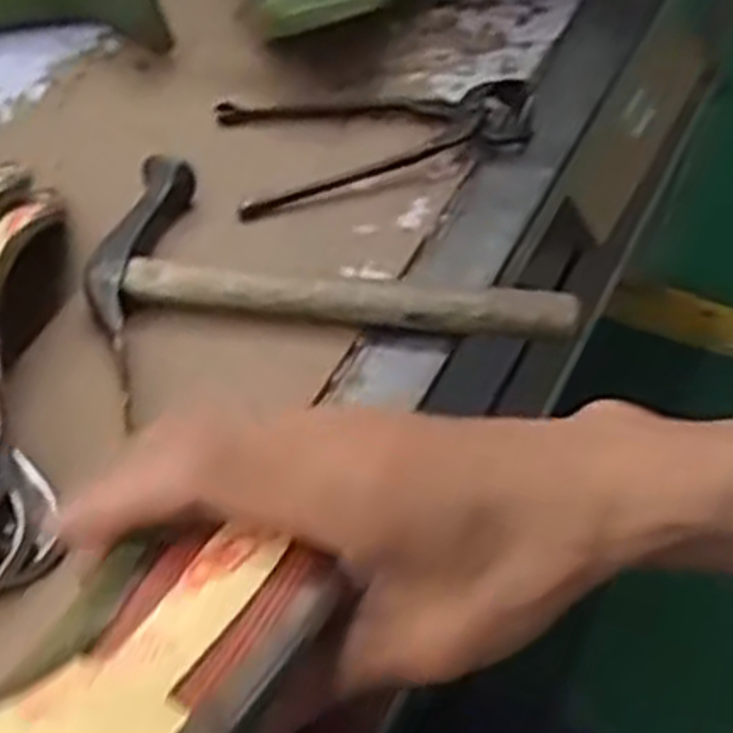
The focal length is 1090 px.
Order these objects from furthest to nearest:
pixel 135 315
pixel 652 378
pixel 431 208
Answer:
pixel 652 378, pixel 431 208, pixel 135 315

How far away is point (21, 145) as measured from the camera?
60.4cm

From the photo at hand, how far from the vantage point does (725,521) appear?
30.1 centimetres

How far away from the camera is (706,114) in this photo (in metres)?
1.127

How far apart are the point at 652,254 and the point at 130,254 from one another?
961mm

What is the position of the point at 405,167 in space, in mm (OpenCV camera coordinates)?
(19, -103, 572)

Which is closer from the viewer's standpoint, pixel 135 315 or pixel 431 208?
pixel 135 315

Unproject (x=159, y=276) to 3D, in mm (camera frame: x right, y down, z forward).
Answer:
(-99, -43, 509)

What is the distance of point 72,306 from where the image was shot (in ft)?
1.666

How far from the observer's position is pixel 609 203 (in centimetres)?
119.7

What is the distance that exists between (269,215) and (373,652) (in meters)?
0.325

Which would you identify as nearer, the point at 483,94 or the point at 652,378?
the point at 483,94

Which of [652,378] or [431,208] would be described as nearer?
[431,208]

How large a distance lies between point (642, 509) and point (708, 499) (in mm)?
19

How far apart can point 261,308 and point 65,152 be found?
0.578 ft

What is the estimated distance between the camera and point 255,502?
26.6 cm

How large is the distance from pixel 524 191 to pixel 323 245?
10.7cm

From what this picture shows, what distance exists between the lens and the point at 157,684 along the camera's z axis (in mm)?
227

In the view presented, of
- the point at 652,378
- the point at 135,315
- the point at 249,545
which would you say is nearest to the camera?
the point at 249,545

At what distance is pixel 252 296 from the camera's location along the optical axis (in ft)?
1.653

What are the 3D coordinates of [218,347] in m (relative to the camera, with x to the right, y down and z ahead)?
(-0.070, -0.009, 0.506)

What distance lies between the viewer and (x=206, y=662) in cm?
23.8

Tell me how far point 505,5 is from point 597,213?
555 mm
